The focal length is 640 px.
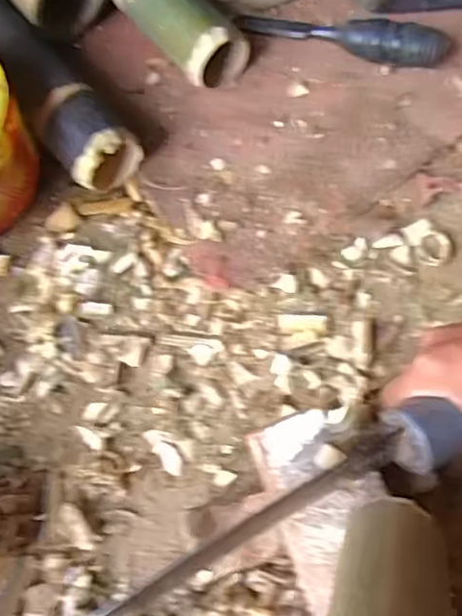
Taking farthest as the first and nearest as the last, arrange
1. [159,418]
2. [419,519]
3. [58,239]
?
[58,239] → [159,418] → [419,519]

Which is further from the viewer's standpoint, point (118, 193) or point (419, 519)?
point (118, 193)

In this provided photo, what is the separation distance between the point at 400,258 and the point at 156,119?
0.24 m

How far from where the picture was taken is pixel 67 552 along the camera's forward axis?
1.464 ft

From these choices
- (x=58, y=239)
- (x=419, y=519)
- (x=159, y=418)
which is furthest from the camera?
(x=58, y=239)

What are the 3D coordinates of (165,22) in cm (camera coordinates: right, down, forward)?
(-5.7, -24.8, 53.5)

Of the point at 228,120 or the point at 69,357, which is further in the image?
the point at 228,120

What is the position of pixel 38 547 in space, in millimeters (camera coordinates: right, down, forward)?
(-130, 160, 443)

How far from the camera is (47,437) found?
47.8 centimetres

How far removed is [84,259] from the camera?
522mm

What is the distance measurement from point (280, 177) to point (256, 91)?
3.54 inches

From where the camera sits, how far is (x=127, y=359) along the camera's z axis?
19.41 inches

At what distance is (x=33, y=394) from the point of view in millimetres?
483

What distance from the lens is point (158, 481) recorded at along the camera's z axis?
46.6cm

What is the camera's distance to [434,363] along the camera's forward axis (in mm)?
382

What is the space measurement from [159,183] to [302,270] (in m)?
0.14

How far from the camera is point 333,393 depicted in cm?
48.5

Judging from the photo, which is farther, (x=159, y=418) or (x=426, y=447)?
(x=159, y=418)

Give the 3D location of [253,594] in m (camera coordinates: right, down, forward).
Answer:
(0.013, 0.184, 0.437)

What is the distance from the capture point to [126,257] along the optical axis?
52.0 cm

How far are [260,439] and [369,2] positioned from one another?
43.9 cm

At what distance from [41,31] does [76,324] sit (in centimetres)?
27.3

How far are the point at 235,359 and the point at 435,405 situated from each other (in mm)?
157
